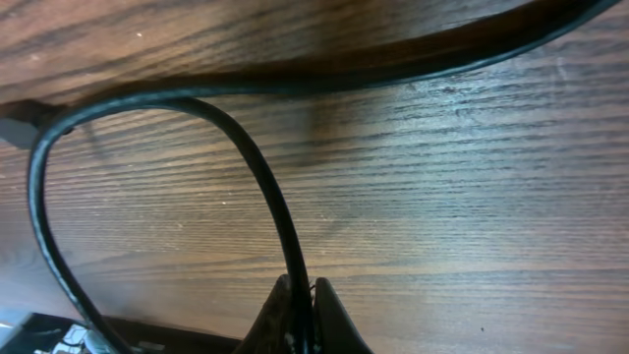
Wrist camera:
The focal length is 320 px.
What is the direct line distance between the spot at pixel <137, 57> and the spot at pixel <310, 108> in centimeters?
4.9 centimeters.
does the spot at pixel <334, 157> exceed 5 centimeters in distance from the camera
Yes.
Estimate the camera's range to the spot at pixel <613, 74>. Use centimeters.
6.3 centimeters.
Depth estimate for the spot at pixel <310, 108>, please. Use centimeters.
8.7 centimeters.
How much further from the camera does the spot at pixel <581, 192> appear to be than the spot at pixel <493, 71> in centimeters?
2.0 centimeters.
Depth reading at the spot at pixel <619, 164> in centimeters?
7.9 centimeters.
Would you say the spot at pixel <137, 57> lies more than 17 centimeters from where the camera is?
No.
